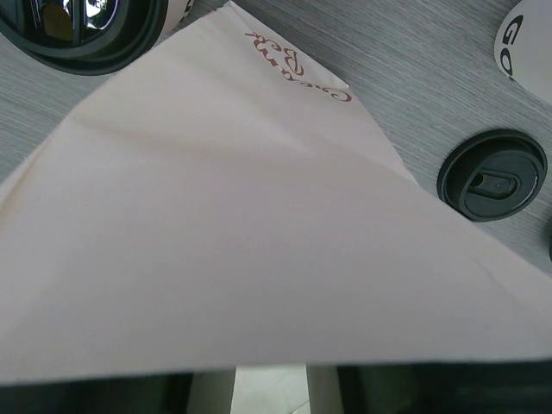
- distance camera point (x=14, y=93)
A rough figure will do. Spell it out.
- twenty-nine centimetres
- what is distance between point (x=14, y=93) and point (x=435, y=49)
A rough figure will do. Spell it out.
- thirty-five centimetres
- Camera distance of point (x=435, y=49)? A rough figure will do. Spell it out.
- twenty-five centimetres
- How far from the camera would you say point (x=412, y=167) is? A rough figure will do. Spell it out.
- thirty-one centimetres
- Camera-to-point (x=408, y=153) range? A rough figure will do. Spell it out.
- thirty centimetres
- What's the depth to point (x=481, y=159)? A rough figure will do. Spell it out.
- twenty-eight centimetres
